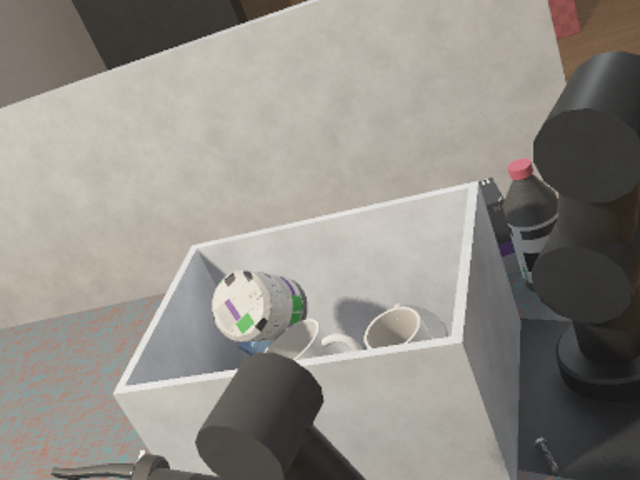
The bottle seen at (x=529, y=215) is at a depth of 45.0 in.
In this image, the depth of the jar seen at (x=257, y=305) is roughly 39.7 in.
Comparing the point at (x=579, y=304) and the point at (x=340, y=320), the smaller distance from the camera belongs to the point at (x=579, y=304).
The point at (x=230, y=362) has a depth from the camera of 48.0 in.
